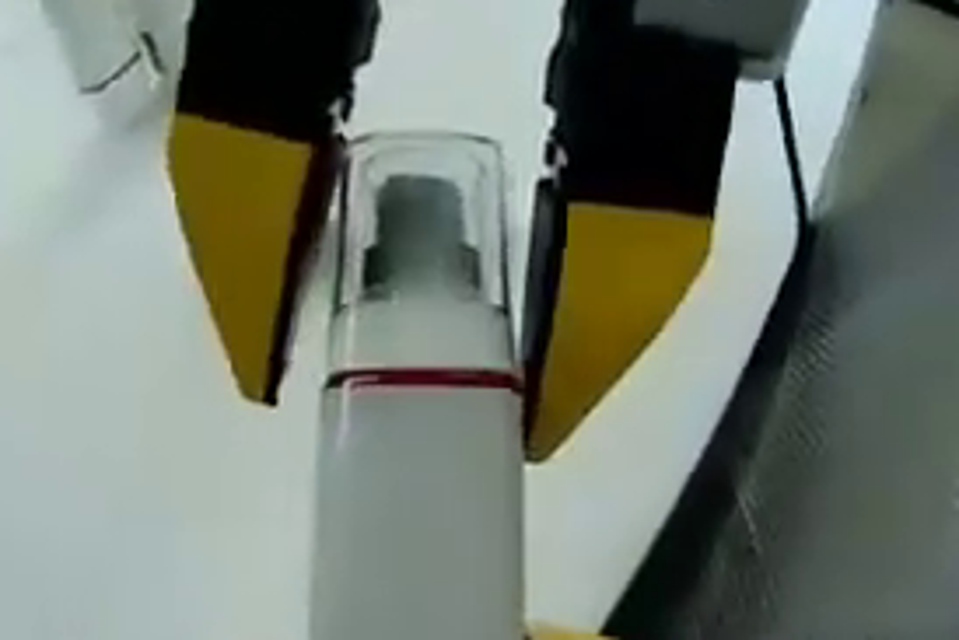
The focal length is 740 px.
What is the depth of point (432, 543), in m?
0.090
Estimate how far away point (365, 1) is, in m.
0.092
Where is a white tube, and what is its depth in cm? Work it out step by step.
Pixel: (418, 498)
Edge pixels: (316, 543), (519, 543)
Apparent span = 519 - 316 = 203 px
Real span ≈ 2.6 cm
Distance from the camera = focal length · real span / apparent span = 740 · 2.6 / 203 = 9.5 cm
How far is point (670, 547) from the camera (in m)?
0.209
